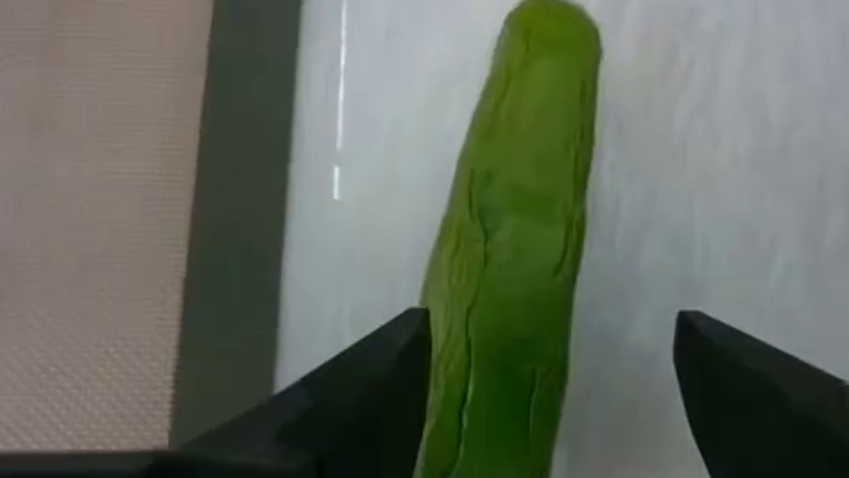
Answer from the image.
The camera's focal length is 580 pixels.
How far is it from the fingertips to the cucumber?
Something like 1.0 in.

